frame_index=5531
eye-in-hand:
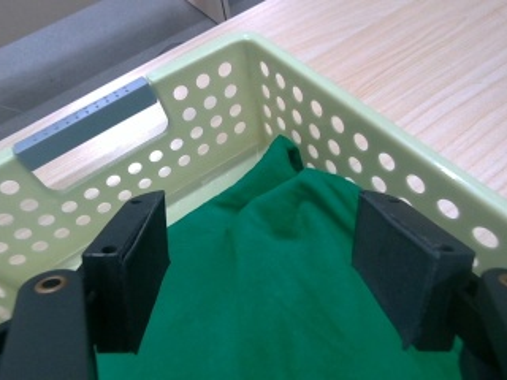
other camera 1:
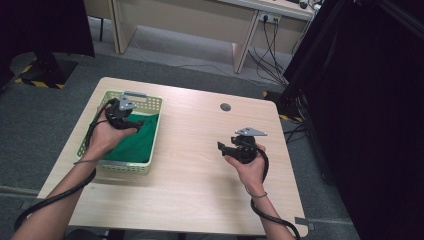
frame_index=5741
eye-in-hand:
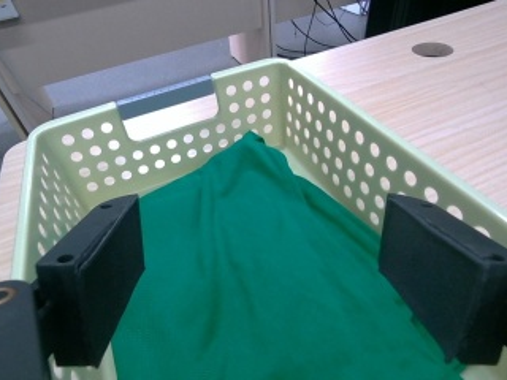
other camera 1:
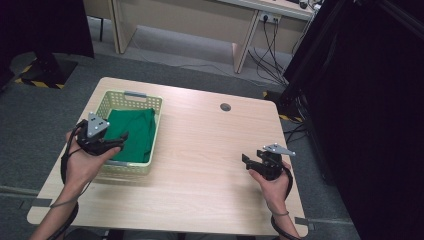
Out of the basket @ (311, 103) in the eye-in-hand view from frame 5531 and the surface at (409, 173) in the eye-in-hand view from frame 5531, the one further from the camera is the basket @ (311, 103) in the eye-in-hand view from frame 5531.
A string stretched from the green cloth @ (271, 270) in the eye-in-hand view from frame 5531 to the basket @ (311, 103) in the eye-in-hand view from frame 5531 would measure 0.09 m.
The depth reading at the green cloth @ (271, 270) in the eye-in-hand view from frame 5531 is 0.18 m.
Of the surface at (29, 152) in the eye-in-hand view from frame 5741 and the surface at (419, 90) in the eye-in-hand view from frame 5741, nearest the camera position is the surface at (29, 152) in the eye-in-hand view from frame 5741.
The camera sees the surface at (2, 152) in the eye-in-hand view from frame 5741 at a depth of 1.62 m.
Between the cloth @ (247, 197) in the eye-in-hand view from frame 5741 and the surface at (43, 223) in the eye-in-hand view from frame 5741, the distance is 0.13 m.
